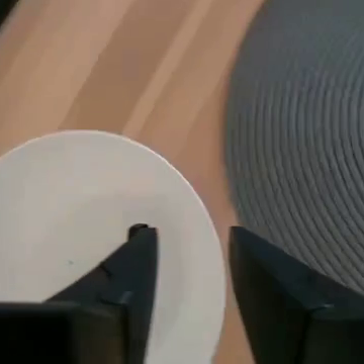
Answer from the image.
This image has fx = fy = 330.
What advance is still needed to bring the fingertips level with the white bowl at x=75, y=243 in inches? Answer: 3.0 in
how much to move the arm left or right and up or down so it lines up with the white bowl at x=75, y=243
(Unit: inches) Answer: left by 2.4 in / down by 1.8 in
